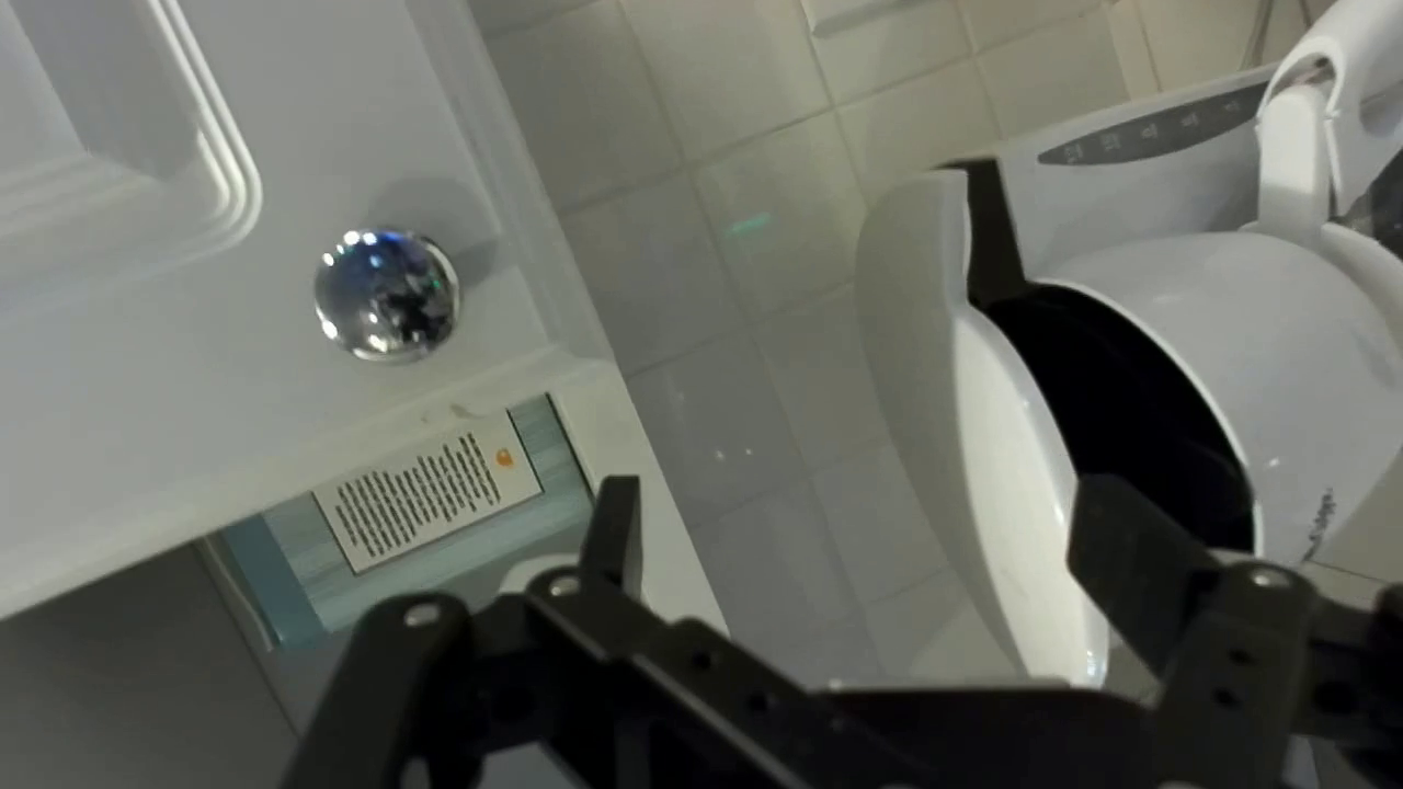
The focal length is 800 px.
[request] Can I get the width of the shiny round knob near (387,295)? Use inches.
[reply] Approximately 1.2 in.
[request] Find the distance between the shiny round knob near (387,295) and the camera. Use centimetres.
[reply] Approximately 18.0 cm.
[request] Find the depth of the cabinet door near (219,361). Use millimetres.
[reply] Approximately 187 mm.
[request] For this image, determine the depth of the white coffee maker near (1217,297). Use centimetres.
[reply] Approximately 26.1 cm.
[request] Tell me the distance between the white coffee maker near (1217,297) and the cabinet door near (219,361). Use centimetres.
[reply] Approximately 28.9 cm.
